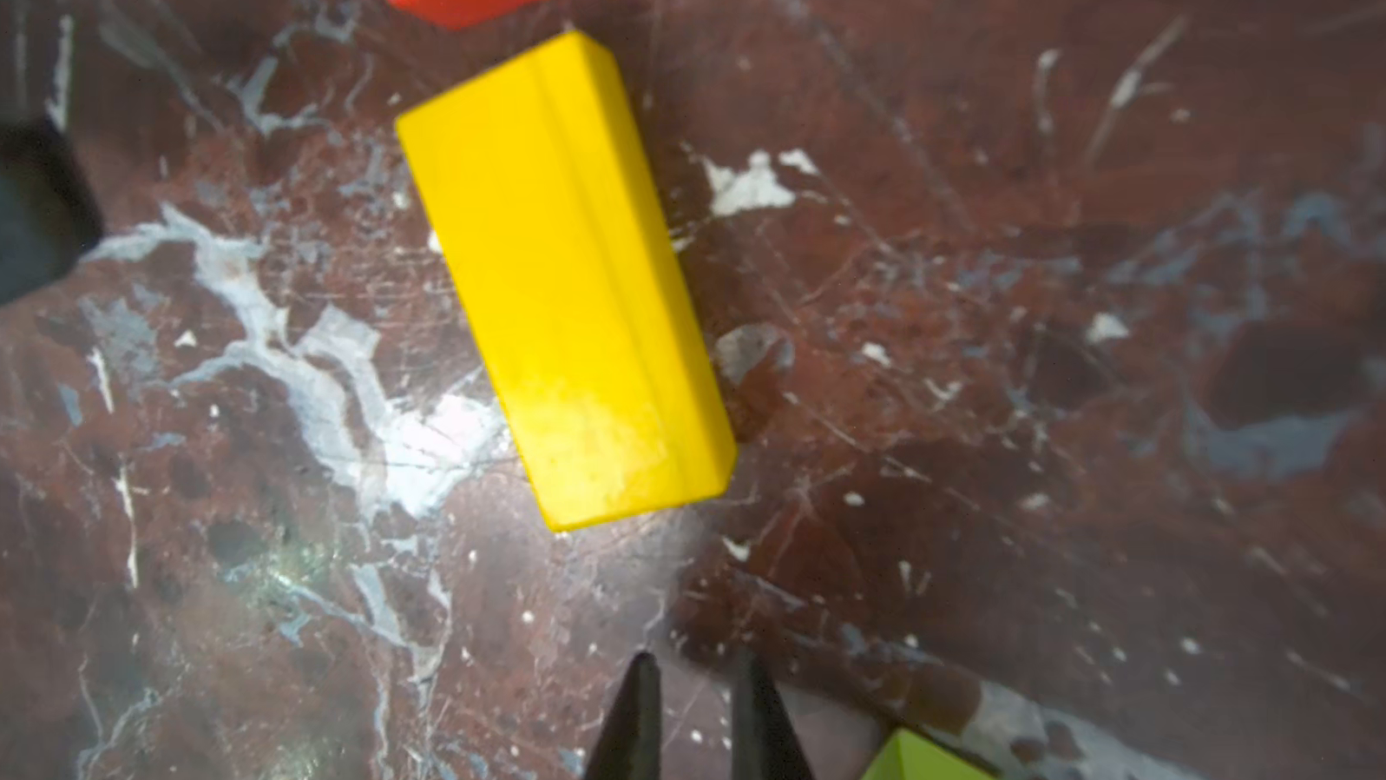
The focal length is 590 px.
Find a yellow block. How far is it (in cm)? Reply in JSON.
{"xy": [522, 149], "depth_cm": 7.5}
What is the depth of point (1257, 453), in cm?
7.9
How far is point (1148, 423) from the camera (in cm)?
8.1
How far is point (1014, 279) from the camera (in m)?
0.080
